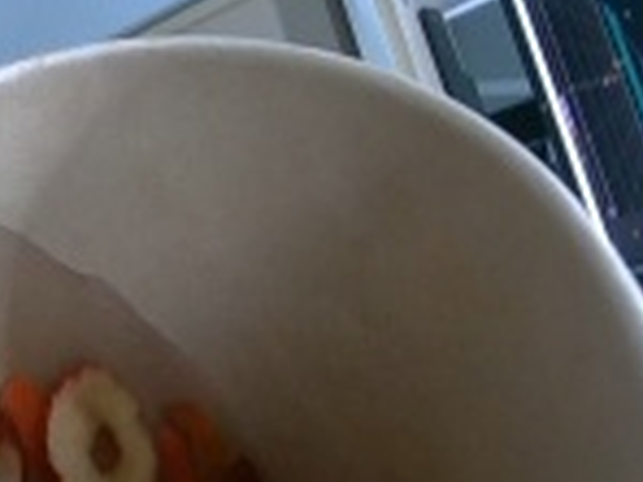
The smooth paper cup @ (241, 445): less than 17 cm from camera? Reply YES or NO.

YES.

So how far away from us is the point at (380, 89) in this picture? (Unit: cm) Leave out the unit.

9.8

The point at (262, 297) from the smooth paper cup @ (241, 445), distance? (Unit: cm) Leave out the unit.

2.6

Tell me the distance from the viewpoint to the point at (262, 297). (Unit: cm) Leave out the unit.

12.1

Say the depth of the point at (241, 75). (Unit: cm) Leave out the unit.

10.0

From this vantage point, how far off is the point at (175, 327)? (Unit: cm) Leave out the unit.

12.4

